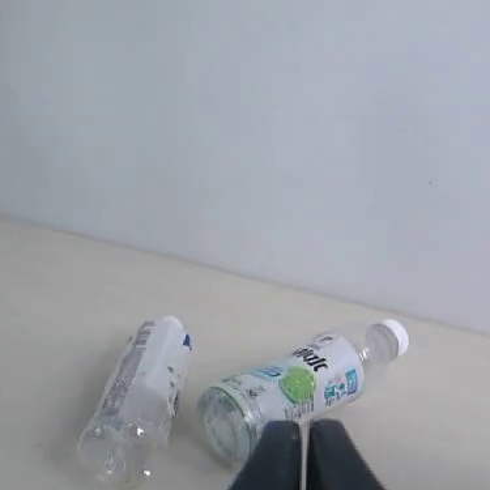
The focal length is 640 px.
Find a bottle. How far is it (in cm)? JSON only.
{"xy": [327, 373], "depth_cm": 56.3}
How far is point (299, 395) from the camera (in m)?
0.539
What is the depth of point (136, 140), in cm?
84.9
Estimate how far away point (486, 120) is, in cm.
64.8
